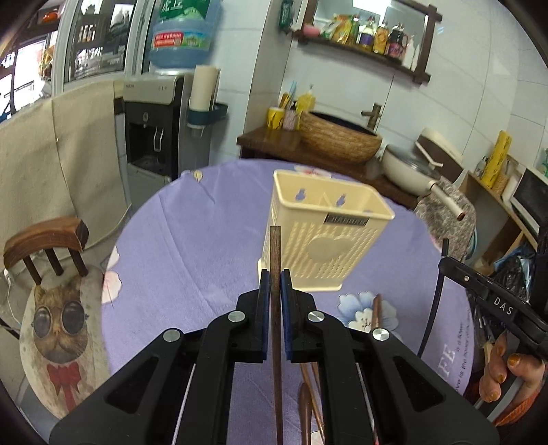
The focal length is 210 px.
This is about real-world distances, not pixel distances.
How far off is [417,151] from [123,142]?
1.379 m

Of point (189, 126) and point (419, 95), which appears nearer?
point (189, 126)

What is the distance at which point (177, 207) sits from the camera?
1.264 feet

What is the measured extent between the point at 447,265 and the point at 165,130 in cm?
84.4

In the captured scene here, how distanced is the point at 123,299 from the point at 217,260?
0.521 feet

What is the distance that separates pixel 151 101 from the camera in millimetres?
579

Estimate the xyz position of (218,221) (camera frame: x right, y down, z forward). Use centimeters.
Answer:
(-10.4, 0.0, 38.2)

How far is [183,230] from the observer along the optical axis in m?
0.344

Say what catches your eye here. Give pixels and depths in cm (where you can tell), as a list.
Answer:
- cream perforated utensil holder (325,246): 23.8 cm
- cat cushion (51,308)
- water dispenser (154,126)
- brown wooden chopstick (274,249): 12.7 cm
- woven basin (338,140): 73.0 cm

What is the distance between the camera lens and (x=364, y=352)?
0.059 m

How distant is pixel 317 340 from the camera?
67 millimetres

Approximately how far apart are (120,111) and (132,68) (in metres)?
0.216

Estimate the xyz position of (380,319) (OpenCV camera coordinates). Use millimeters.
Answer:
(165, 154, 274)

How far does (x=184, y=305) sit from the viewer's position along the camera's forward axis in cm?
24.3

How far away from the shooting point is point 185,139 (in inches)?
28.87

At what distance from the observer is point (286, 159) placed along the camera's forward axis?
31.62 inches

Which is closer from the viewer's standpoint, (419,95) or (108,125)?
(108,125)

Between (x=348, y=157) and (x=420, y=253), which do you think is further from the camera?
(x=348, y=157)
